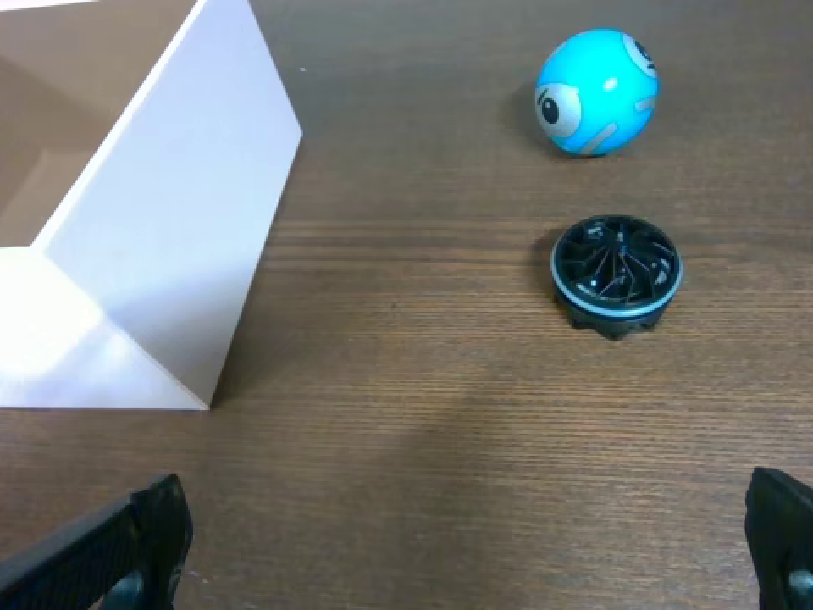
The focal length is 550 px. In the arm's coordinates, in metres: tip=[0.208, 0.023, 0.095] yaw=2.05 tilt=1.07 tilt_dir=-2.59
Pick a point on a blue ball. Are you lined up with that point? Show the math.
Blue ball: pixel (598, 83)
Going straight down, the gripper lands at: (493, 600)
Error right in the image ≈ 0.060 m
Error up in the image ≈ 0.207 m
Image right, in the arm's axes = (cos(yaw), sin(yaw)) = (cos(2.05), sin(2.05)) = (-0.461, 0.887)
Image up, in the arm's axes = (-sin(yaw), cos(yaw)) = (-0.887, -0.461)
Move = error right × image right + error up × image up = 0.060 × (-0.461, 0.887) + 0.207 × (-0.887, -0.461) = (-0.211, -0.042) m
Goal = tip + move = (0.208, 0.023) + (-0.211, -0.042) = (-0.003, -0.019) m
Distance to move = √((-0.211)² + (-0.042)²) = 0.215 m
Lined up (within 0.02 m)? 0.215 ≥ 0.02, so no
